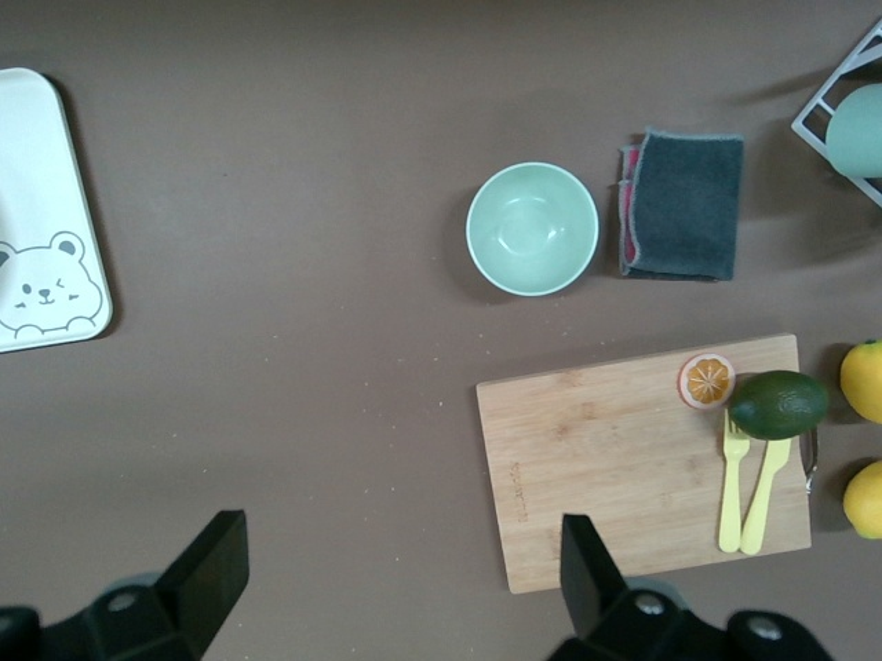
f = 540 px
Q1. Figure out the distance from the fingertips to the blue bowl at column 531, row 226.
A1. Approx. 40.7 cm.

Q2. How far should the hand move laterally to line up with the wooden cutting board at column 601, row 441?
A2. Right by 17.7 cm.

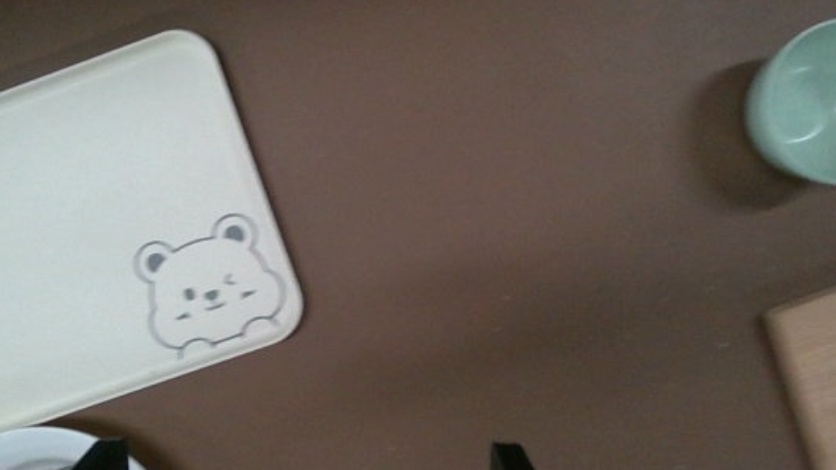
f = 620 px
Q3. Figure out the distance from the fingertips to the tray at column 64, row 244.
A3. Approx. 42.3 cm.

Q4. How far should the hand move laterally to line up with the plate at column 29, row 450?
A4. Left by 25.2 cm.

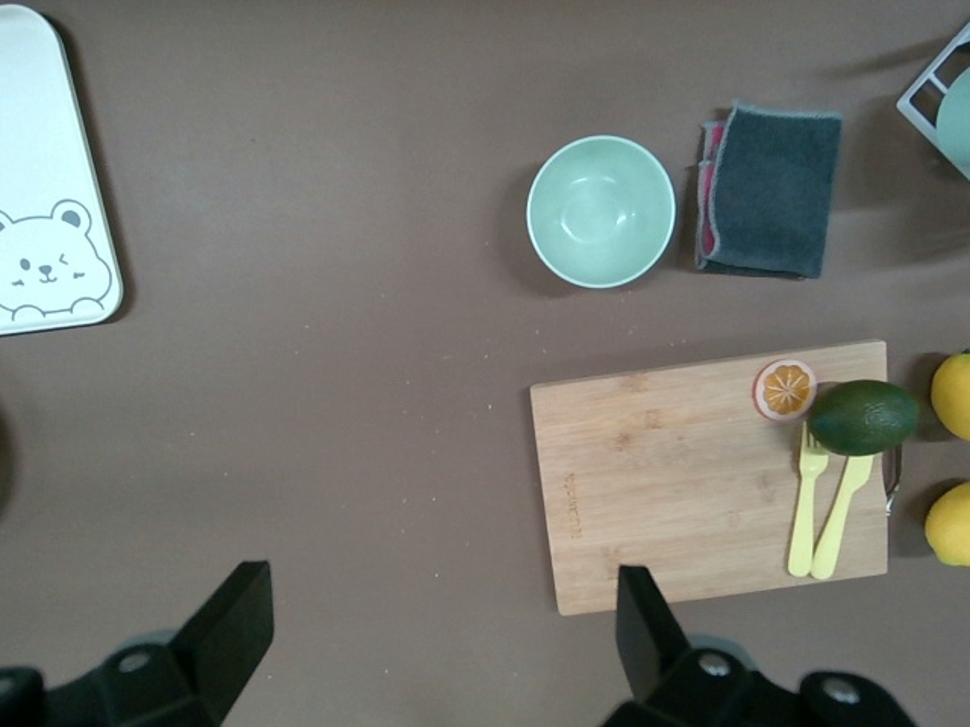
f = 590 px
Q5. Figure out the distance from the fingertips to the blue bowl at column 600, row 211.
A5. Approx. 41.2 cm.

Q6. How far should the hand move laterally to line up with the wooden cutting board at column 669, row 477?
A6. Right by 18.5 cm.

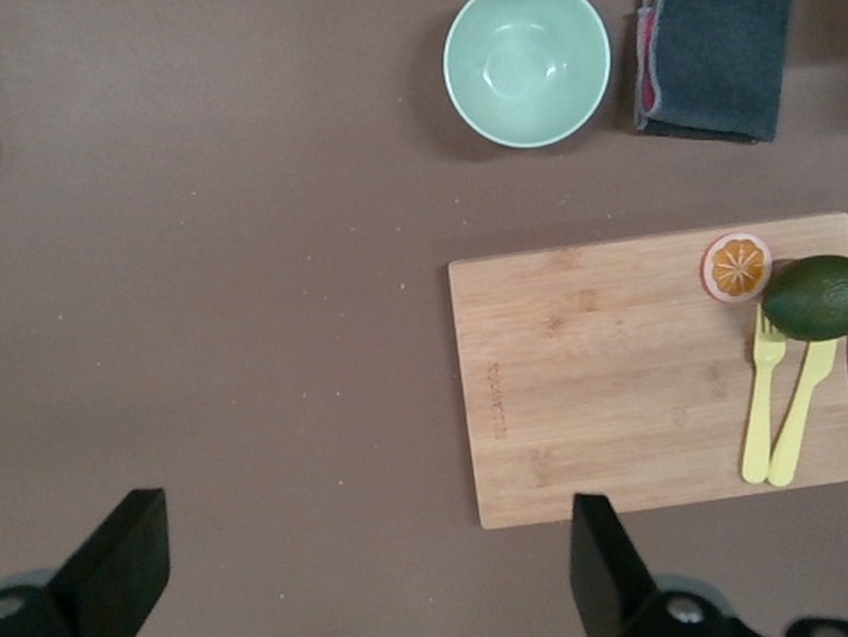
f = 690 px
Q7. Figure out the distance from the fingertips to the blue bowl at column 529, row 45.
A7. Approx. 43.7 cm.

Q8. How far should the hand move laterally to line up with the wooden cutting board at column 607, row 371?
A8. Right by 17.0 cm.

